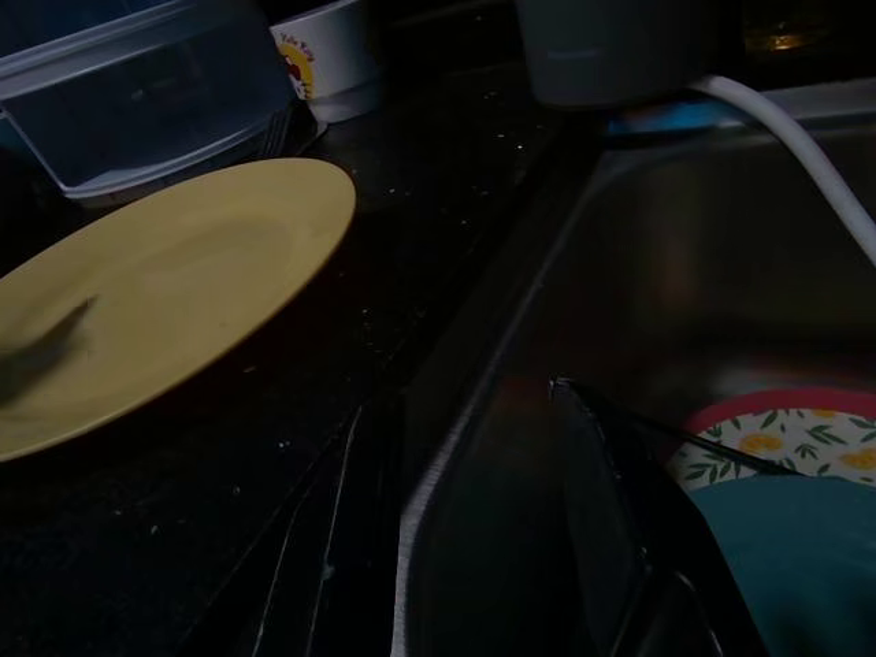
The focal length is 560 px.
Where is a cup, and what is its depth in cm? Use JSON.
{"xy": [326, 41], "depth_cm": 42.0}
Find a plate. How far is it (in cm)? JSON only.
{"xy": [134, 301], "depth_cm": 27.5}
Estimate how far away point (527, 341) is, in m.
0.245
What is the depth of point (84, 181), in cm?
47.0
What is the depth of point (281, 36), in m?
0.427
